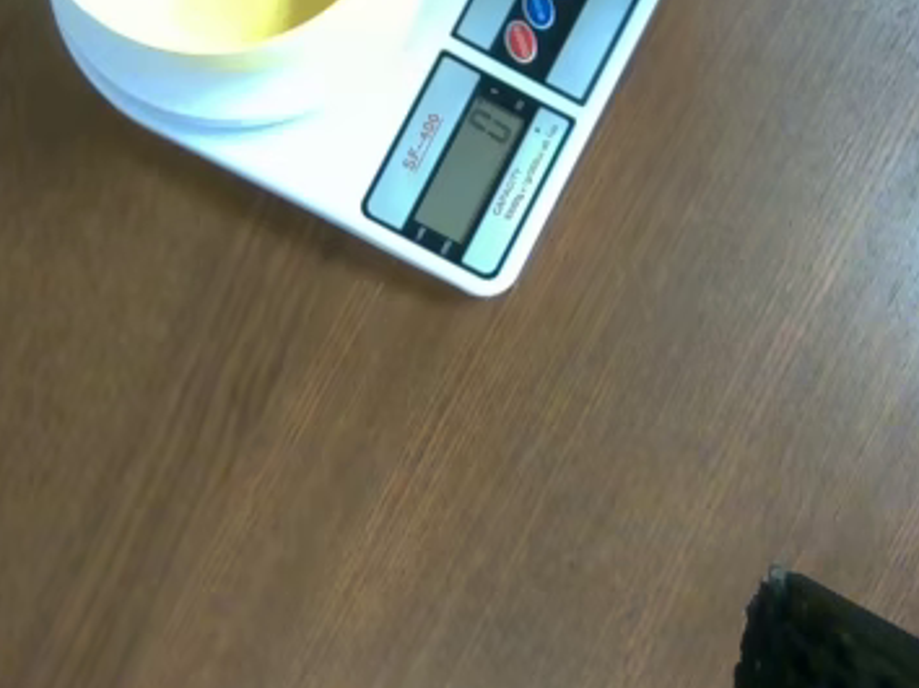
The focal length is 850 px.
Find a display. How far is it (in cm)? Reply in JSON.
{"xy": [484, 144], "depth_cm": 30.8}
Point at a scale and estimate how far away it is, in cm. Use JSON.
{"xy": [432, 157], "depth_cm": 30.7}
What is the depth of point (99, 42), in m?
0.297
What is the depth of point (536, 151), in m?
0.309
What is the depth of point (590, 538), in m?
0.311
